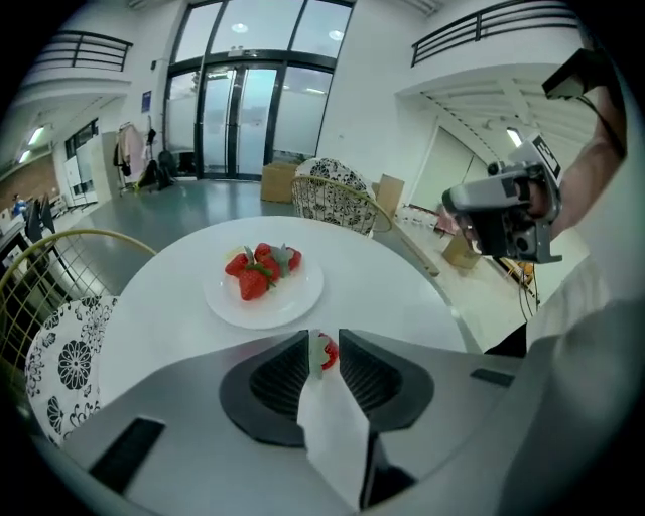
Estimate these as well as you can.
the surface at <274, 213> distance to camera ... 7 ft
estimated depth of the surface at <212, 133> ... 7 ft
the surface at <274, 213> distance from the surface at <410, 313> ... 7 ft
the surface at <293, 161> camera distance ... 9 ft
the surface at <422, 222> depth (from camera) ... 11 ft
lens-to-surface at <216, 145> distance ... 8 ft
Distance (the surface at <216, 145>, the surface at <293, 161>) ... 6 ft
